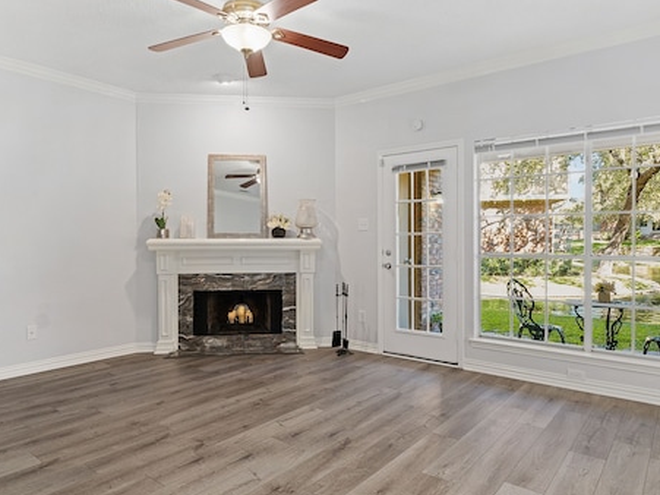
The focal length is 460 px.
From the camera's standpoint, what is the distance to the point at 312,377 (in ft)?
13.0

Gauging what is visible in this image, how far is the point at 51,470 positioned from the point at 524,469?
243 centimetres

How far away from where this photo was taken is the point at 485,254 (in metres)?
4.23

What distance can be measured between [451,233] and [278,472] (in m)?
2.82

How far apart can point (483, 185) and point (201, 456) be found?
3.30 m

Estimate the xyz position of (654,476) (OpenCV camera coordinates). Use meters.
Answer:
(1.63, 1.15, 2.32)

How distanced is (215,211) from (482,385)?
10.4 ft

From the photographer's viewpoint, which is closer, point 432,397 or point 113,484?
point 113,484

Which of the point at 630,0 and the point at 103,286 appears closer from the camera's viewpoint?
the point at 630,0

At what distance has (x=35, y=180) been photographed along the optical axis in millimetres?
4157

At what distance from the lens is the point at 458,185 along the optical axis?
4332mm

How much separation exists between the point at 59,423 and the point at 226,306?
227cm

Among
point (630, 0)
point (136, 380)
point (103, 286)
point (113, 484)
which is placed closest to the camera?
point (113, 484)

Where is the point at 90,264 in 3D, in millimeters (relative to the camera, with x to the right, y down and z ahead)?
(-2398, 169, 4531)

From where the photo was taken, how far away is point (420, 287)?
15.2 feet

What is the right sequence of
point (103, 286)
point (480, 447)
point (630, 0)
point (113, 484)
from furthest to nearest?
point (103, 286), point (630, 0), point (480, 447), point (113, 484)

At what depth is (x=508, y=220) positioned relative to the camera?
4124mm

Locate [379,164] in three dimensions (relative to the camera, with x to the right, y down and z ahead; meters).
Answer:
(0.52, -0.87, 4.87)

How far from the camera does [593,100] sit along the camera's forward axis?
12.0ft

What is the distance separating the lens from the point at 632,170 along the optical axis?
3532 millimetres

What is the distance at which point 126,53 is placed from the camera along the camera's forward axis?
388 centimetres

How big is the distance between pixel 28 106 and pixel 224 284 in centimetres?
244

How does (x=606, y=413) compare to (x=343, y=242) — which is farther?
(x=343, y=242)
